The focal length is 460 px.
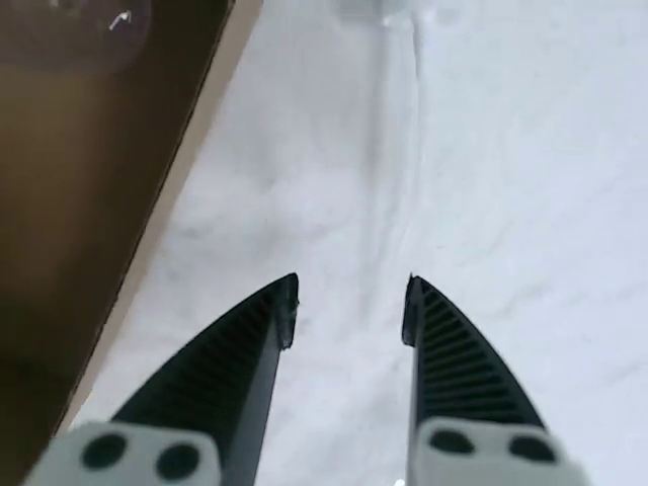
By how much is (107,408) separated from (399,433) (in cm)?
11.6

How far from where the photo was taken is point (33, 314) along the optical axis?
0.164 m

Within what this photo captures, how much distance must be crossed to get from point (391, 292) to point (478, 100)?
77 mm

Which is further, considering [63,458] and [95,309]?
[95,309]

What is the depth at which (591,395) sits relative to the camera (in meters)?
0.196

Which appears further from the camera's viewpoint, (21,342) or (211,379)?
(21,342)

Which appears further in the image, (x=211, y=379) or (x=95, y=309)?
(x=95, y=309)

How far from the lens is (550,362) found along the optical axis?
0.191 meters

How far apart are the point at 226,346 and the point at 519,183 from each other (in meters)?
0.126

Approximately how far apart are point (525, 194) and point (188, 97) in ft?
0.416

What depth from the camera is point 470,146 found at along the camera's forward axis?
16.8cm

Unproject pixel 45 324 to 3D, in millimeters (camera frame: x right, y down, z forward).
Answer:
(-98, 31, 165)

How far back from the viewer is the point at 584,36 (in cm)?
16.3

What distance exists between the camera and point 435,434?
76mm

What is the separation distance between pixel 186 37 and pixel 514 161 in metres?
0.123

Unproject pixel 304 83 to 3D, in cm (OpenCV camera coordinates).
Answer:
(-0.5, -5.3, 15.7)

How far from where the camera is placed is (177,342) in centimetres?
17.2

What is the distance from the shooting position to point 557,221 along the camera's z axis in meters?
0.177

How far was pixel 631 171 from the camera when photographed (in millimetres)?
176

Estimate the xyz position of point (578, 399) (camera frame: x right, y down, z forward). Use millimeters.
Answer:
(111, 69, 196)

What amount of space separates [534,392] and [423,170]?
0.106 meters
